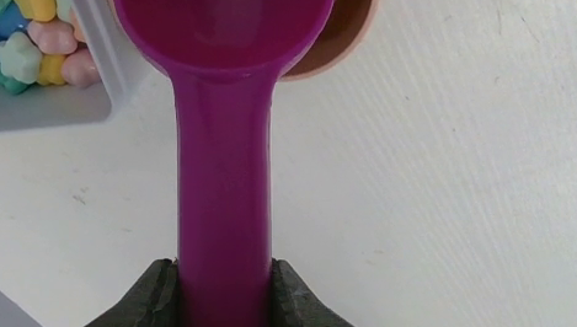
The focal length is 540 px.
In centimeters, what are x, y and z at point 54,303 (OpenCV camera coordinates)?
(-20.0, 11.9, 43.2)

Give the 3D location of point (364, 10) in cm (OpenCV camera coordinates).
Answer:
(2.7, -5.4, 20.0)

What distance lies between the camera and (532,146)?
268mm

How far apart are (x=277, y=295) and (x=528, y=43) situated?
179 mm

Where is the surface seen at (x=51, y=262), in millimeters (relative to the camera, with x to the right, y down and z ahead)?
(-185, 77, 394)

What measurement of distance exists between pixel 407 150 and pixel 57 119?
17.0 cm

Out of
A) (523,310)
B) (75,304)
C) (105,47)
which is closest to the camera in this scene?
(105,47)

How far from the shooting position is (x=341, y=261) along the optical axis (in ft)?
1.111

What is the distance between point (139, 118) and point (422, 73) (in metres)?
0.150

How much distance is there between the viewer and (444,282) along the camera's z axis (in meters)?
0.334

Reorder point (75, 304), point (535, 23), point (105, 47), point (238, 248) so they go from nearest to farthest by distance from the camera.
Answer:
point (238, 248) < point (105, 47) < point (535, 23) < point (75, 304)

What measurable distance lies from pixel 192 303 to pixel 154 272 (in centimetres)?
1.3

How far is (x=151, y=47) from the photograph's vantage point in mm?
133

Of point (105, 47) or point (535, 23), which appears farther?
point (535, 23)

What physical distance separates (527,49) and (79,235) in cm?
29.8

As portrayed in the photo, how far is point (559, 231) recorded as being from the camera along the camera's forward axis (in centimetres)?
29.5

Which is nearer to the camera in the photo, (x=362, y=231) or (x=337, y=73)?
(x=337, y=73)

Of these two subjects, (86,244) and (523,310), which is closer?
(523,310)

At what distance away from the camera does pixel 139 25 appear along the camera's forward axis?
0.134 metres

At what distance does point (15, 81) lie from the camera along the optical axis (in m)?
0.263

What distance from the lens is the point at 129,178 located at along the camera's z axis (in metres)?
0.325

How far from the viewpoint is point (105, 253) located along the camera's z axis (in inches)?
14.80

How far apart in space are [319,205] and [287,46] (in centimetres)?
18.6
